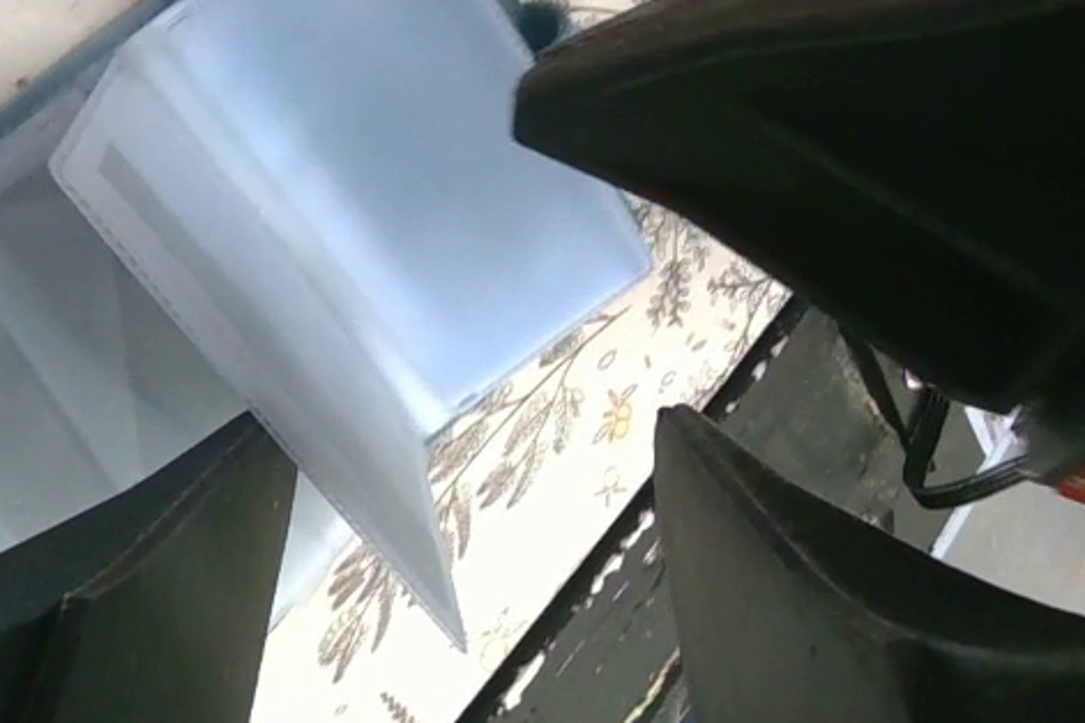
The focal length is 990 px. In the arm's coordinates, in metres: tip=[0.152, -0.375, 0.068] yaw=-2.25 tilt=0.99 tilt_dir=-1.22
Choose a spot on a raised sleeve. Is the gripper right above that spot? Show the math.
Raised sleeve: at (272, 309)
Going straight down, the gripper lands at: (366, 389)
Offset right in the picture ≈ -0.024 m
Offset up in the picture ≈ 0.015 m
Picture right, in the arm's axes = (cos(yaw), sin(yaw)) = (cos(-2.25), sin(-2.25)) = (-0.628, -0.778)
Picture up, in the arm's axes = (-sin(yaw), cos(yaw)) = (0.778, -0.628)
Move = offset right * picture right + offset up * picture up = -0.024 * (-0.628, -0.778) + 0.015 * (0.778, -0.628) = (0.027, 0.009) m
Goal = tip + move = (0.152, -0.375) + (0.027, 0.009) = (0.179, -0.366) m
Distance to move = sqrt(0.027^2 + 0.009^2) = 0.028 m
Lined up (within 0.02 m)? 0.028 >= 0.02, so no
